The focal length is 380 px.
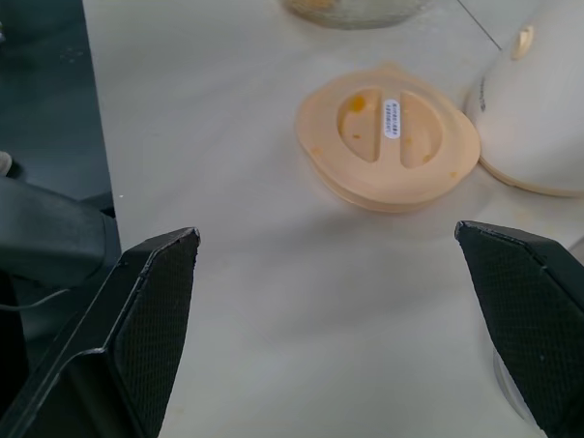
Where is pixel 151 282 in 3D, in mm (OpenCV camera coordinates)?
(-26, 12, 69)

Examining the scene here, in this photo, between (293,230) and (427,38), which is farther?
(427,38)

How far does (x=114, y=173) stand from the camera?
0.278 m

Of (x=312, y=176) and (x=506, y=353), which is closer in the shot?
(x=506, y=353)

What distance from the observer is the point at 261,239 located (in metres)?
0.257

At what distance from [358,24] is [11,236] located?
0.383 metres

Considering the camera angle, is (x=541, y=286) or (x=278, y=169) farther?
(x=278, y=169)

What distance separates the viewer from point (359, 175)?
261 millimetres

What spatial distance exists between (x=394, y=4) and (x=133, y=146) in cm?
29.4

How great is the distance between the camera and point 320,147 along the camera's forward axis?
0.893 feet

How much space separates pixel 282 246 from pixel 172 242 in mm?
172

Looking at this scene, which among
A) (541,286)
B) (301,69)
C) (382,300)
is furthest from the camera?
(301,69)

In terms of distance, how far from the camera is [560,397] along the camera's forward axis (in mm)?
64

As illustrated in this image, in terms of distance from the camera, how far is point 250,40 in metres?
0.354

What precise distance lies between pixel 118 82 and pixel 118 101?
0.022 metres

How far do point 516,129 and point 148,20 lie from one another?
1.096 feet

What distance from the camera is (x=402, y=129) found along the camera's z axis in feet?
0.936

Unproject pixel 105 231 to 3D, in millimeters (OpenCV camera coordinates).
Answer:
(-212, 14, 430)

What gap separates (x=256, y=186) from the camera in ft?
0.909

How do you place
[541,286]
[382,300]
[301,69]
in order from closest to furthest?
1. [541,286]
2. [382,300]
3. [301,69]

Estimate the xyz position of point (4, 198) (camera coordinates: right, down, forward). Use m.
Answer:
(-0.266, -0.019, 0.346)

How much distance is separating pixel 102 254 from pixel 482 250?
0.418 meters

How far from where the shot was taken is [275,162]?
0.288 metres
